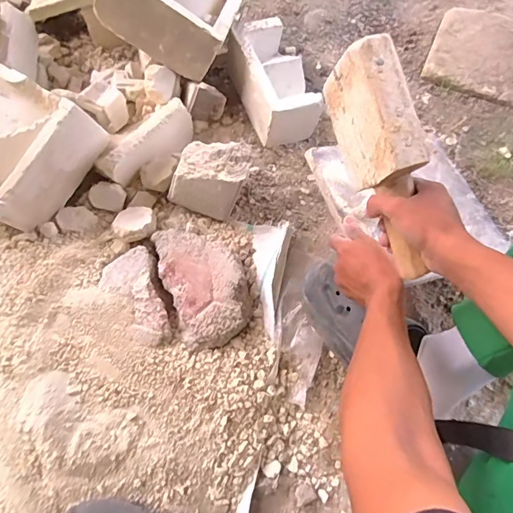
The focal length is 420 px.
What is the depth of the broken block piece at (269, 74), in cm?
78.4
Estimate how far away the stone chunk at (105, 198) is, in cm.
68.8
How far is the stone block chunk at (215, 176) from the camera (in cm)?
68.3
